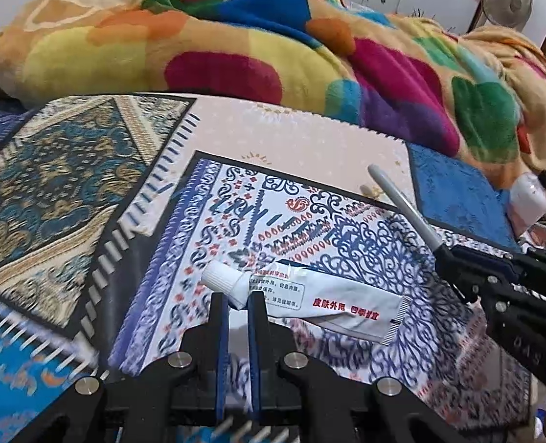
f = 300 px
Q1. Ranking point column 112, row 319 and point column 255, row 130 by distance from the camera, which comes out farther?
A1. point column 255, row 130

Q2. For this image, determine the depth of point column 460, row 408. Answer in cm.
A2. 14.7

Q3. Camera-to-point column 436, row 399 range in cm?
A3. 15.0

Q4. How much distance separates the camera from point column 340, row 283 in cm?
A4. 14.0

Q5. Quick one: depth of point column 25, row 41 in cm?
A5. 27.8

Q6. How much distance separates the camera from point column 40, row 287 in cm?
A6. 14.6

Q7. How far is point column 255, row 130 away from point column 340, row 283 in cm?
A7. 17.2

